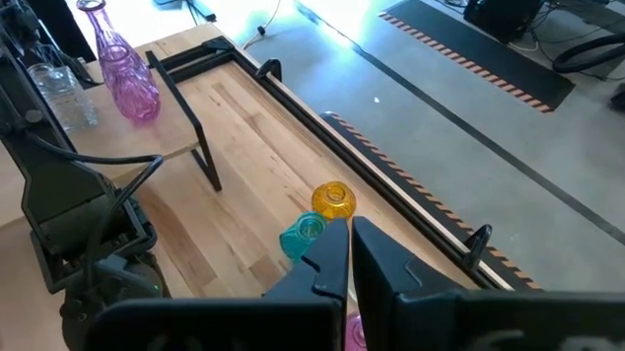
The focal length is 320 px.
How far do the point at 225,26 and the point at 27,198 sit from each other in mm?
2455

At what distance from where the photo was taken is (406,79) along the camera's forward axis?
2.18m

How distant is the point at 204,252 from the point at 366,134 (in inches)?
57.80

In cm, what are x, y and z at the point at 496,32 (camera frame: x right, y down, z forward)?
(149.3, -116.5, 253.7)

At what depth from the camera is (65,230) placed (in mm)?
264

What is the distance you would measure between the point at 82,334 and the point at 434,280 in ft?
0.79

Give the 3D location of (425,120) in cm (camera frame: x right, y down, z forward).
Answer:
(70.0, -33.9, 196.1)

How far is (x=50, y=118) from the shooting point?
29.1 cm

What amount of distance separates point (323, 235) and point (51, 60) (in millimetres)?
676

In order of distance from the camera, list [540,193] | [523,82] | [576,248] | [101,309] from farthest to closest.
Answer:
[523,82], [540,193], [576,248], [101,309]

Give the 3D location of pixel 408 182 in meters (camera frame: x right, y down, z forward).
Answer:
(0.510, 0.039, 1.682)

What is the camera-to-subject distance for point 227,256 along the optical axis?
53.2 centimetres

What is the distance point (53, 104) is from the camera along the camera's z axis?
1.417ft

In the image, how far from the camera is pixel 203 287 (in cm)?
50.1

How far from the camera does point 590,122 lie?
206.7 centimetres

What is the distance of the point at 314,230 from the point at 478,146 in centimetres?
176.5

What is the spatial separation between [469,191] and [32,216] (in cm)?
178.8

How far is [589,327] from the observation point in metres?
0.03

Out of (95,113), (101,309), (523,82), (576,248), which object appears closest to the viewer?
(101,309)

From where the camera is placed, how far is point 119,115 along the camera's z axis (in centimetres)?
49.4

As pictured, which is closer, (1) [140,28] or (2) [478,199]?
(2) [478,199]

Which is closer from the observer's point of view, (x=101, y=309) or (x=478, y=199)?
(x=101, y=309)

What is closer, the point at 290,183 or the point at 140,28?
the point at 290,183
